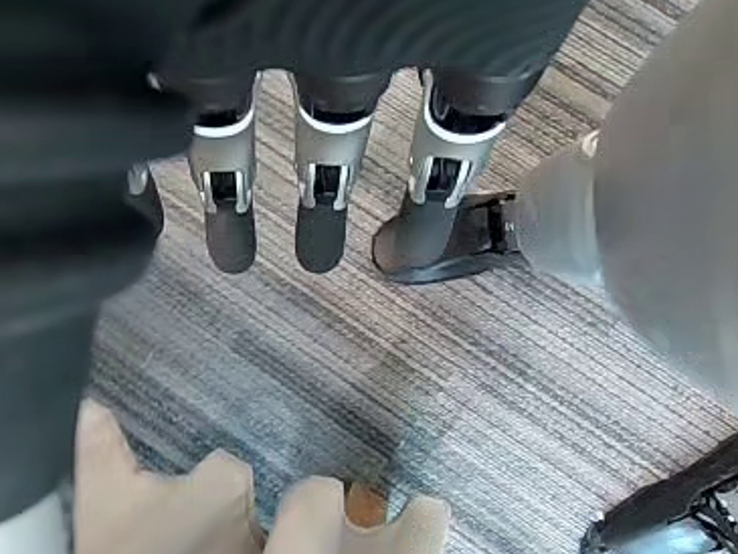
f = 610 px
Operator: Looking at this photo, would you say point (x=528, y=540) is nearer to the camera than point (x=482, y=13)? (Y/N)
Robot: N
Operator: Which one is more distant from the lens: point (x=271, y=472) or point (x=332, y=104)?
Robot: Point (x=271, y=472)
Operator: how far away is point (x=271, y=377) from the camera in this shot
Robot: 0.59 m
Operator: Depth reading at point (x=555, y=546)?
Robot: 0.58 m
Operator: At what distance from the camera does point (x=229, y=316) appear?
Robot: 0.59 m
